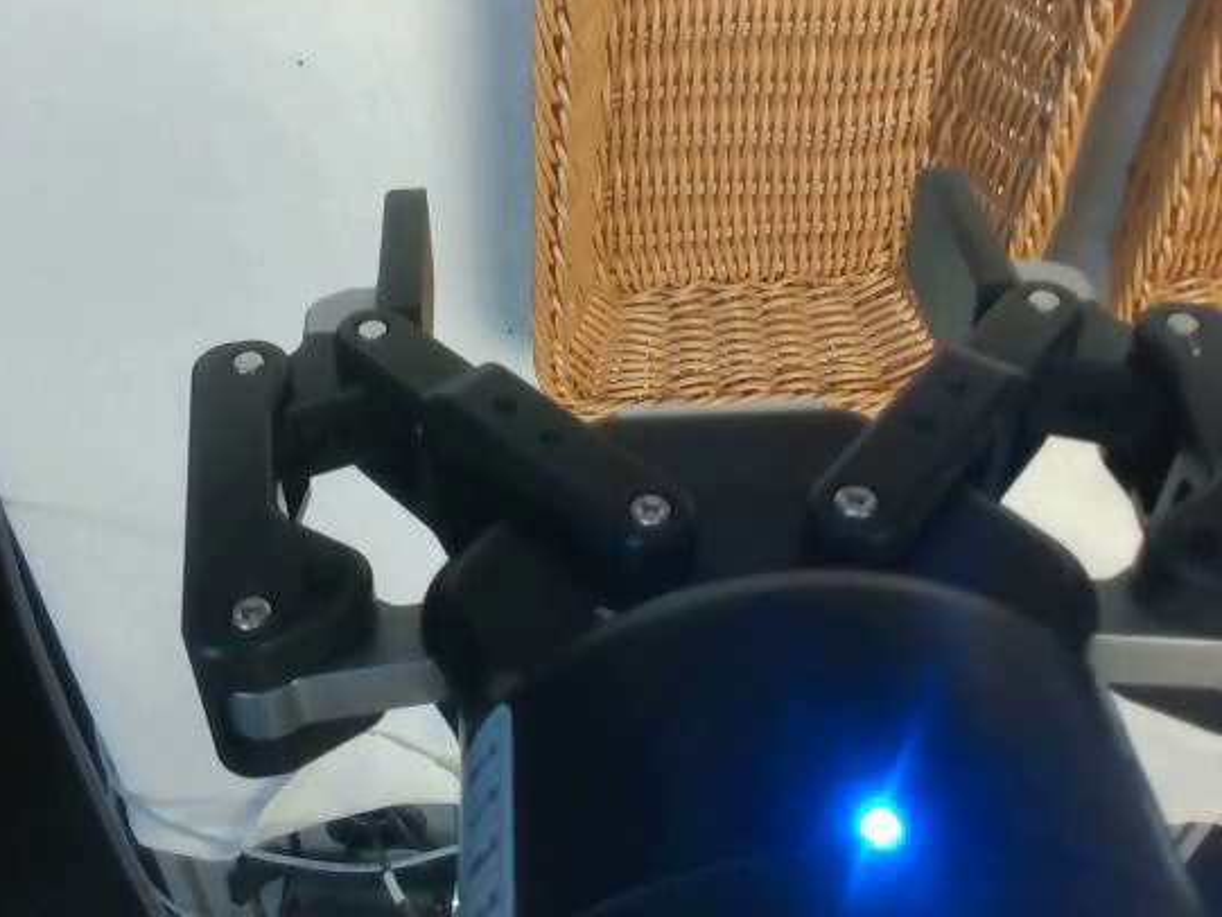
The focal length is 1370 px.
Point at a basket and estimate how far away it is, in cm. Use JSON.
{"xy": [787, 23], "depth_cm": 51.9}
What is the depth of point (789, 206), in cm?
58.2
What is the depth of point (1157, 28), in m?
0.541
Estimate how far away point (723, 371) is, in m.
0.597
